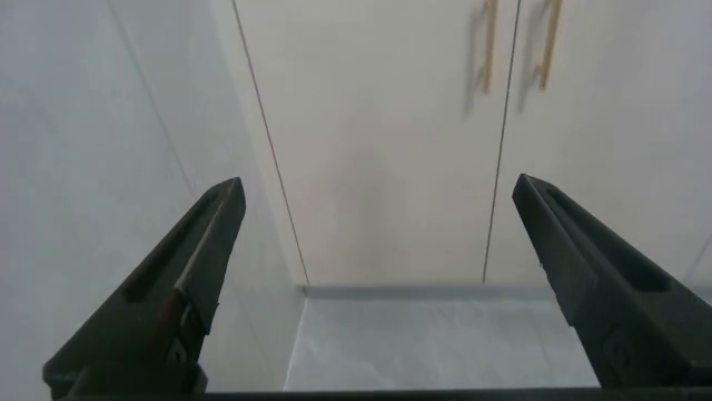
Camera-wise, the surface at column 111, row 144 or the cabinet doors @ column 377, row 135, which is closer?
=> The surface at column 111, row 144, it seems.
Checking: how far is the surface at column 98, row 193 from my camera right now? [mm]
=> The depth is 352 mm.
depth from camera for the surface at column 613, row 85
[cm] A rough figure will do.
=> It's about 55 cm away.
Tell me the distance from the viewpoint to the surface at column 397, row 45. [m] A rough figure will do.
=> Around 0.54 m.
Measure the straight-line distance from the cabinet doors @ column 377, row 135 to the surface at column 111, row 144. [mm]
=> About 388 mm apart.
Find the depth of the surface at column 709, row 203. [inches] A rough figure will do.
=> Close to 26 in.
